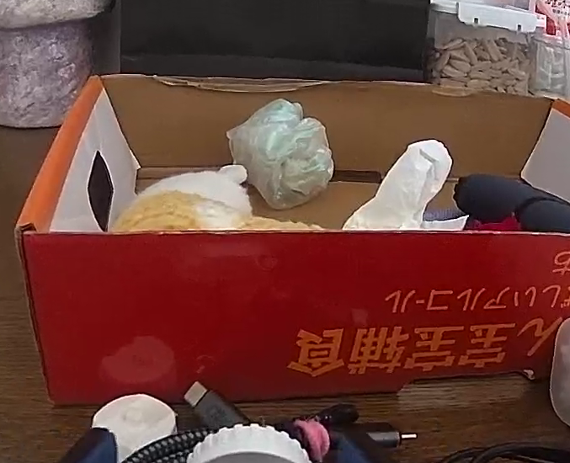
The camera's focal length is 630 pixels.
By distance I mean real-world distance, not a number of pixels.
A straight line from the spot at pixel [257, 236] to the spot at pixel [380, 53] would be thirty-seven centimetres long.
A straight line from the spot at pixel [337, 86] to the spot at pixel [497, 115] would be twelve centimetres long.
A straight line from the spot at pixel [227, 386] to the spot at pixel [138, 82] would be twenty-four centimetres long.
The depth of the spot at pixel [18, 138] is forty-nine centimetres.
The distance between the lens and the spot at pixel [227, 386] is twenty-two centimetres.
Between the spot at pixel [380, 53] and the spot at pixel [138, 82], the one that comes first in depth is the spot at pixel [138, 82].
